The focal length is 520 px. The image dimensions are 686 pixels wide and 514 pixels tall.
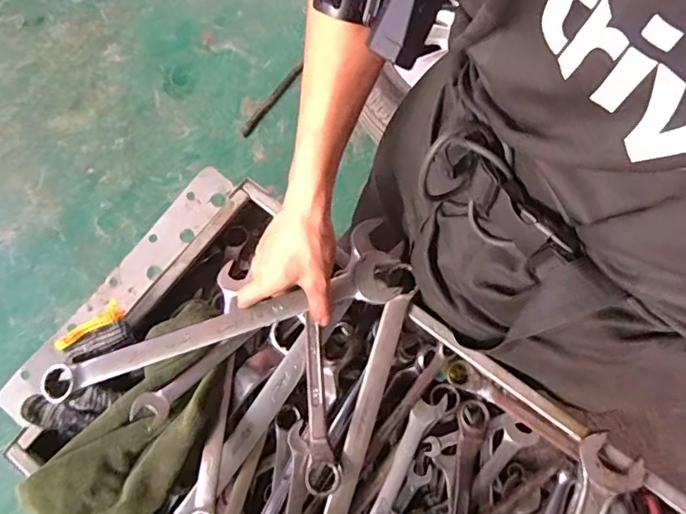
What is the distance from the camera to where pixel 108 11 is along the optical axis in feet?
5.30

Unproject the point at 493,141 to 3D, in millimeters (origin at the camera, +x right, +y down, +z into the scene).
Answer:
(92, -70, 315)

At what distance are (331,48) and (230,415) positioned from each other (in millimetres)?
334

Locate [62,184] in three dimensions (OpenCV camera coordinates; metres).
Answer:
(-0.778, -0.202, 1.429)

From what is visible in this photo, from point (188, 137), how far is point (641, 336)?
4.396ft

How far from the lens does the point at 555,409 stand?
0.48m

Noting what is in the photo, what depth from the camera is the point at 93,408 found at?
1.594 feet

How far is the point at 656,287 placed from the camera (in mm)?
269

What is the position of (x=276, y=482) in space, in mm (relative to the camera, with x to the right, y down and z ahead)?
(-62, 213, 485)

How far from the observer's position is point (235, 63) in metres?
1.53

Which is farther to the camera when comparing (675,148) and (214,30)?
(214,30)

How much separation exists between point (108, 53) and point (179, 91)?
267mm

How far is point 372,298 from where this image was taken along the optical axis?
1.610 ft

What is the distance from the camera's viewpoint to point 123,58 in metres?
1.56

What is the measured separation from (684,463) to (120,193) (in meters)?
1.53

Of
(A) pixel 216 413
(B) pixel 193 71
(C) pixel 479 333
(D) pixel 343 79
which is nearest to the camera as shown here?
(D) pixel 343 79

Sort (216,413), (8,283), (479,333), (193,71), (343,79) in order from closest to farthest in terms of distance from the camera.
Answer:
1. (343,79)
2. (479,333)
3. (216,413)
4. (8,283)
5. (193,71)

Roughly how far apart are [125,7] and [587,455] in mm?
1762

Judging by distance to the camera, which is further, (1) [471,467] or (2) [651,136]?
(1) [471,467]

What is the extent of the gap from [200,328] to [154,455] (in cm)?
11.6

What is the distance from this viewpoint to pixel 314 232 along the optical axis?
1.390ft

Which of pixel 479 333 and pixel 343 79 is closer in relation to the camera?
pixel 343 79

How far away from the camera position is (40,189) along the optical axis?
142.2 centimetres
